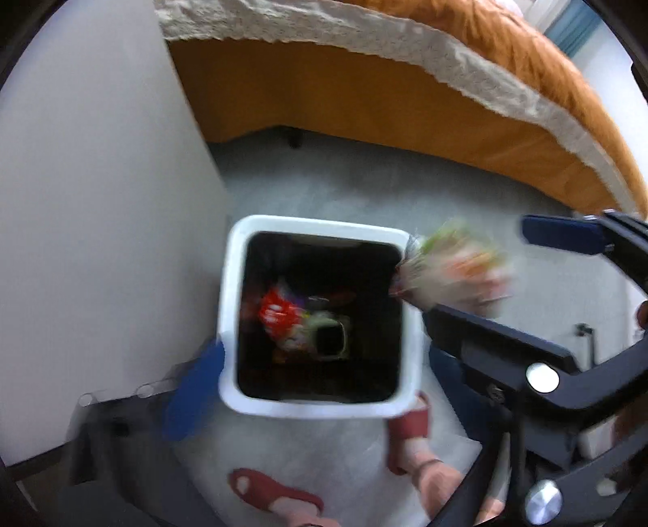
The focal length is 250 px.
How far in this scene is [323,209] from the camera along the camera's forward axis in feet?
1.958

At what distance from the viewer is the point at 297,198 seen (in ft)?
1.954

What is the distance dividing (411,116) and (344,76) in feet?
0.532

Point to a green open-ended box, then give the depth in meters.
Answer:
(330, 341), 0.485 meters

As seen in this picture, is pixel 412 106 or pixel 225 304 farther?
pixel 412 106

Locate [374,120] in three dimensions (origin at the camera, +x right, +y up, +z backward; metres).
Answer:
(0.102, 0.307, -0.432)

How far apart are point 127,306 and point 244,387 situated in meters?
0.155

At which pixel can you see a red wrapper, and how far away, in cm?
(276, 312), 44.4 cm

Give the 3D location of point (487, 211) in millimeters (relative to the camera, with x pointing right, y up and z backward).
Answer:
(529, 195, -666)

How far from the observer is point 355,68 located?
29.7 centimetres

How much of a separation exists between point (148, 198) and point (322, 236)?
0.614ft

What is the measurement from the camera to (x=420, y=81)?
30.2 centimetres

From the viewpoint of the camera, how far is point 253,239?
0.267 metres

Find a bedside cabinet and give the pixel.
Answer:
(101, 203)

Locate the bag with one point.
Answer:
(454, 276)

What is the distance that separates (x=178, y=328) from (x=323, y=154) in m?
0.562

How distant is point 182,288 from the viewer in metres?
0.287

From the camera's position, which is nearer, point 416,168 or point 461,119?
point 461,119

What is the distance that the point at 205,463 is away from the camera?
1.425 ft

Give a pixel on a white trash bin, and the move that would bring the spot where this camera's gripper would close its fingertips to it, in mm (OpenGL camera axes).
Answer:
[233,284], offset (-93, 22, -114)

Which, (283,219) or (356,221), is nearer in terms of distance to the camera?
(283,219)

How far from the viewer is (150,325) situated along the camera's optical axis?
20.3 centimetres
